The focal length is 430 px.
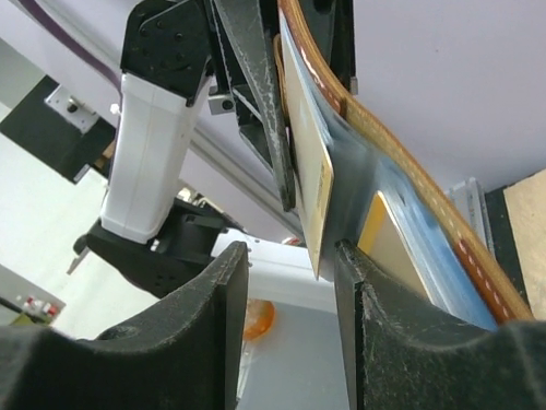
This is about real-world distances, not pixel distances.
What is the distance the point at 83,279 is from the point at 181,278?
2.42 m

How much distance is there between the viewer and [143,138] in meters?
0.35

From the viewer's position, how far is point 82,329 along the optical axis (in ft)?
8.19

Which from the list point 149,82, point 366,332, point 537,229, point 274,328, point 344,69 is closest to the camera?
point 366,332

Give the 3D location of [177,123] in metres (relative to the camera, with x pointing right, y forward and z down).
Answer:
(-0.074, 0.336, -0.064)

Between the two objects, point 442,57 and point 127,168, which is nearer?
point 127,168

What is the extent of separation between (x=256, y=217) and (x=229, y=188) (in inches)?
3.08

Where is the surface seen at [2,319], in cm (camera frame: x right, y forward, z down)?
(-149.5, 242.7, 63.4)

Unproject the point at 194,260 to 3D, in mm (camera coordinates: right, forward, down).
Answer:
(-79, 440, 56)

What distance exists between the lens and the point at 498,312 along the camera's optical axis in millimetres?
88

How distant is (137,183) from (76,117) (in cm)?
84.6

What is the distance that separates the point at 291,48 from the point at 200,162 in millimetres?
643

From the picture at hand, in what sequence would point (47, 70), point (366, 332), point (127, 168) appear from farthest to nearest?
point (47, 70) → point (127, 168) → point (366, 332)

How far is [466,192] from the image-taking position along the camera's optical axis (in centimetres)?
67.7

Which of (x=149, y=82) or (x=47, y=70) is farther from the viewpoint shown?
(x=47, y=70)

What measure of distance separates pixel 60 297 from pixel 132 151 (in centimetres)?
245.7

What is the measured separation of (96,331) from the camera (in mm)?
2531

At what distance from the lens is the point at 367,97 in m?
0.64

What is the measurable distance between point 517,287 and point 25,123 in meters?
1.11

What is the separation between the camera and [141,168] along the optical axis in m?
0.38

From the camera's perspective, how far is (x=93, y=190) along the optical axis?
2803 millimetres

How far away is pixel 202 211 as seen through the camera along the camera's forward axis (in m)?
0.50
